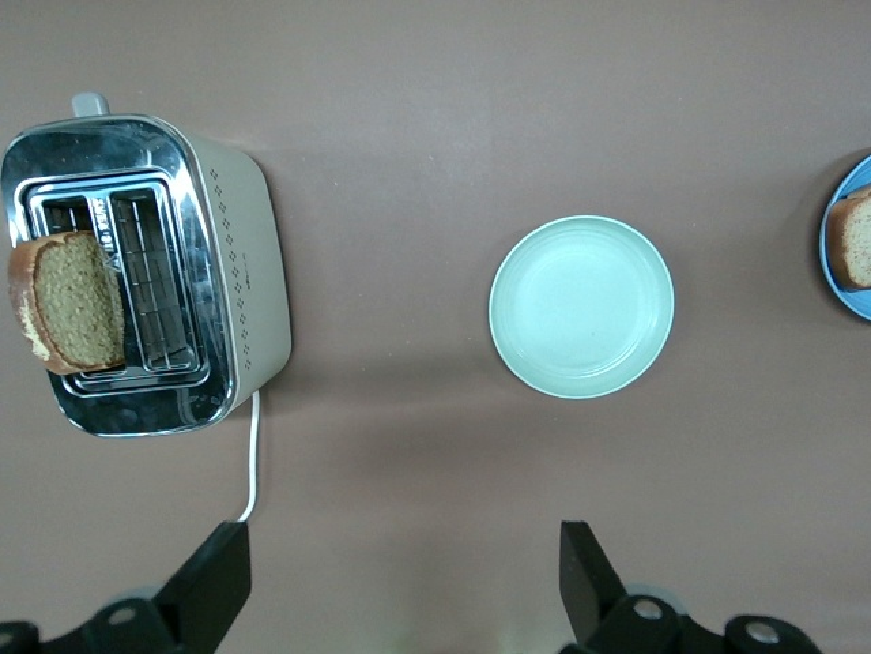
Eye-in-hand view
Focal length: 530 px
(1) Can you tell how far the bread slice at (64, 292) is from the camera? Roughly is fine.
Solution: 38 centimeters.
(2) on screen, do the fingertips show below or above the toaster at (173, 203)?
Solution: Below.
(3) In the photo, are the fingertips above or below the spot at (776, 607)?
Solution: Above.
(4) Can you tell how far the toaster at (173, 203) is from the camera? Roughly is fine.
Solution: 39 centimeters.
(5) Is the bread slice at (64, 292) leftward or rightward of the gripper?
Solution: Left.
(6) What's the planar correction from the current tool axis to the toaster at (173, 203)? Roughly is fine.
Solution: Left: 19 centimeters and up: 14 centimeters.
